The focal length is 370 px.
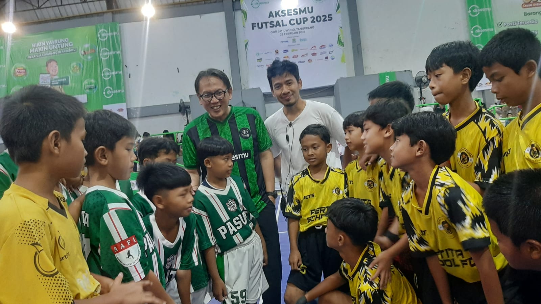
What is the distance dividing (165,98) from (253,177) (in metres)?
8.24

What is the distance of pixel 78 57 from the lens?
9773 mm

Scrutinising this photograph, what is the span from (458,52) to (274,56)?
8.24 meters

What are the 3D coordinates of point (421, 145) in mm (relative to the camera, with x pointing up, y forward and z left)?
(26, 1516, -623)

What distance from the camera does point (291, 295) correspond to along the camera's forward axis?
2.30 m

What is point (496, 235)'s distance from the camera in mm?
1164

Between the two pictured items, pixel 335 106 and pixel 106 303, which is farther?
pixel 335 106

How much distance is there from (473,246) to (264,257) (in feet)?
4.66

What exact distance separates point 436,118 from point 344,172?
0.96 metres

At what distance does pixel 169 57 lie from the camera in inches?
396

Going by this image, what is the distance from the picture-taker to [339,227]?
6.35 feet

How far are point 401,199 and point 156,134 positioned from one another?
28.2ft

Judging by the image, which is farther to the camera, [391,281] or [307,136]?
[307,136]

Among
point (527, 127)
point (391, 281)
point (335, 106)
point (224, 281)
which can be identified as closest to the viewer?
point (527, 127)

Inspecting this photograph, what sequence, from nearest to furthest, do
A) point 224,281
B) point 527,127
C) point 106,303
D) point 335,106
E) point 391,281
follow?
point 106,303, point 527,127, point 391,281, point 224,281, point 335,106

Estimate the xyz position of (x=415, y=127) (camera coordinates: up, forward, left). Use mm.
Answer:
(103, 1536, -606)

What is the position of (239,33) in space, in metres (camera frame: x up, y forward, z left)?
(3.19, 9.87, 0.84)

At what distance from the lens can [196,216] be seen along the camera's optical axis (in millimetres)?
2221

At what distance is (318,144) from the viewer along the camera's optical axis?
7.81 feet

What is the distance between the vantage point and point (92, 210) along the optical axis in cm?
134

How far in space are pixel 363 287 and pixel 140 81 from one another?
956cm

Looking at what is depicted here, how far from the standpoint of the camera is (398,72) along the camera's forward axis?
356 inches
